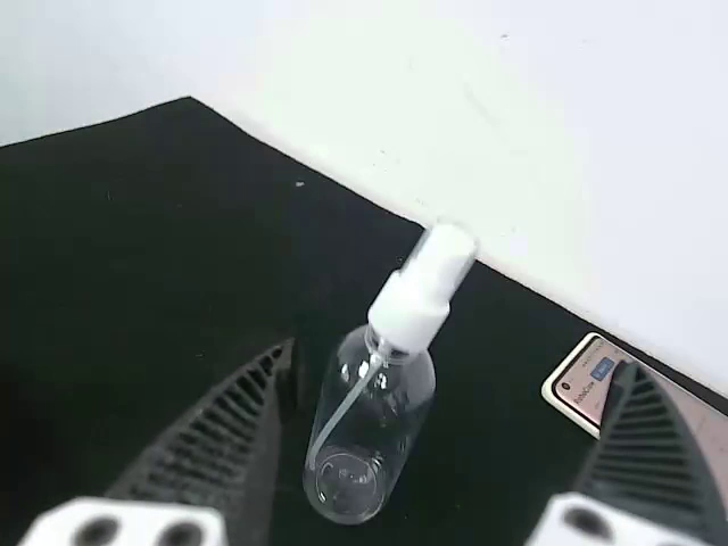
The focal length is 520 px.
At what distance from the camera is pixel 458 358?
1.059ft

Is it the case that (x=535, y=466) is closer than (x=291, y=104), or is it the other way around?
(x=535, y=466)

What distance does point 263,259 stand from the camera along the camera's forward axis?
36.5 centimetres

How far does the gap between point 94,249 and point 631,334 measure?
1.232ft

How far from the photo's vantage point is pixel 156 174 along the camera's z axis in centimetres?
41.5

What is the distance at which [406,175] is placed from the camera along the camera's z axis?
1.480ft

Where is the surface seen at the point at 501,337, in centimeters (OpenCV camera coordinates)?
(9.5, 4.6, 34.4)

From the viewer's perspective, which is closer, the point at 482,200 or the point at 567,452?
the point at 567,452

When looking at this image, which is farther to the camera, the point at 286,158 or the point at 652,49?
the point at 286,158

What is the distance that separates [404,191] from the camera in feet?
1.50

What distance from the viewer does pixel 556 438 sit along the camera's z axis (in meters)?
0.29

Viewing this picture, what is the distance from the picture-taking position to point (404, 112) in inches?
16.68

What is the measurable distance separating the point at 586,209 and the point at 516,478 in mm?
204

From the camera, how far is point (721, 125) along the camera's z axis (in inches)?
11.77

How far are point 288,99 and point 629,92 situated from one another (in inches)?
11.24

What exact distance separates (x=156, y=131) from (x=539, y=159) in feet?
1.07

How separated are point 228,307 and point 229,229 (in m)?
0.08

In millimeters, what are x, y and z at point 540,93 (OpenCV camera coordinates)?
(126, -121, 358)

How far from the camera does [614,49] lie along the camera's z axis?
315 millimetres

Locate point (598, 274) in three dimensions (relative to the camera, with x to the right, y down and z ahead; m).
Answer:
(0.180, 0.005, 0.387)

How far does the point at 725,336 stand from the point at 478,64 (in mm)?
250
